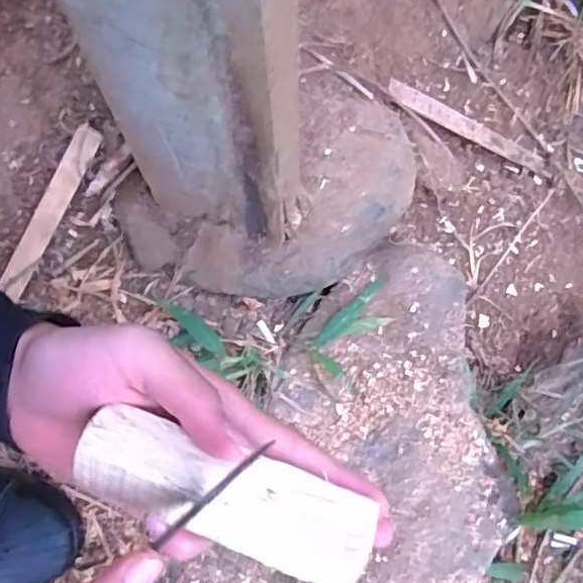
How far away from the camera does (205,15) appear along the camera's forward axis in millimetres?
262

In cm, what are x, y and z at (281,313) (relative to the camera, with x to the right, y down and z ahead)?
(-0.7, 2.1, 51.9)

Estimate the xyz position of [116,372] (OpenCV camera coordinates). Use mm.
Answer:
(-67, 32, 241)

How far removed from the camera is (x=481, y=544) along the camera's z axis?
475 millimetres

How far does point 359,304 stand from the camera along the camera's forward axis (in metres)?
0.490

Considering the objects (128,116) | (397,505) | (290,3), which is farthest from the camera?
(397,505)

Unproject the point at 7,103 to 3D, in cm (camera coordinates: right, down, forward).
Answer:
(-21.6, -14.2, 50.2)

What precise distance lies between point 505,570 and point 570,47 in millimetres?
556

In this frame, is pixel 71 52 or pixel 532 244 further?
pixel 532 244

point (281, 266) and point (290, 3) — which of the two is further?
point (281, 266)

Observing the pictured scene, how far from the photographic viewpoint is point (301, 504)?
22.8 centimetres

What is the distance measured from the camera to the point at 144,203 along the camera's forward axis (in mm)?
469

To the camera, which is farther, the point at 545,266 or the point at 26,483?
the point at 545,266

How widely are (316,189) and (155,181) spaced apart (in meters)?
0.114

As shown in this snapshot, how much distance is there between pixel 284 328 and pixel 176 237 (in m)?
0.115

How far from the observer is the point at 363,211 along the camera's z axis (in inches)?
18.26

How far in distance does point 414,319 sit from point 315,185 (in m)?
0.137

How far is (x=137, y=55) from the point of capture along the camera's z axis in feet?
0.982

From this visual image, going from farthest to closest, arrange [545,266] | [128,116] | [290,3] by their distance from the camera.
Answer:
[545,266], [128,116], [290,3]

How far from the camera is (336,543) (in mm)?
221

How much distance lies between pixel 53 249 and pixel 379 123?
280mm

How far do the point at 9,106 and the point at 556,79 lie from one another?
514 millimetres

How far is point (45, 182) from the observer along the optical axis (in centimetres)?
51.1
